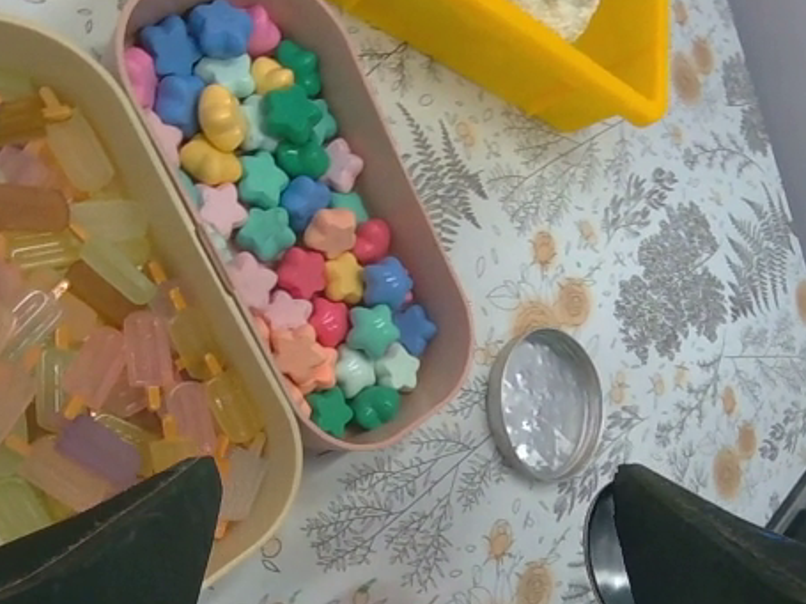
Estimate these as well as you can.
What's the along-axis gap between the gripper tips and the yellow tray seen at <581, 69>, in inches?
around 10.5 in

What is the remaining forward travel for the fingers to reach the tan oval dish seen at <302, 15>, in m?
around 0.218 m

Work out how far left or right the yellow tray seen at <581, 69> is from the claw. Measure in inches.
right 3.2 in

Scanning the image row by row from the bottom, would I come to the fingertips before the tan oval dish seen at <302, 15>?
yes

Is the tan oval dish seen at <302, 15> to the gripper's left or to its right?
left

